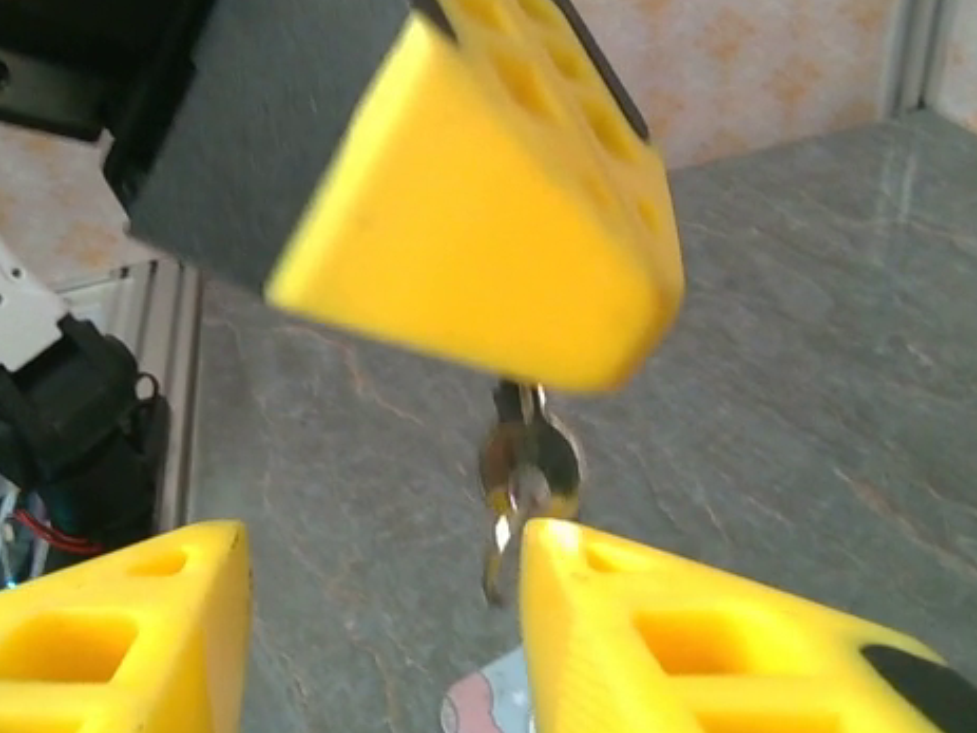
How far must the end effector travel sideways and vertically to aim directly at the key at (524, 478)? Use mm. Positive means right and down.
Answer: [+16, -6]
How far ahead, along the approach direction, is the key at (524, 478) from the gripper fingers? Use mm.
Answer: 7
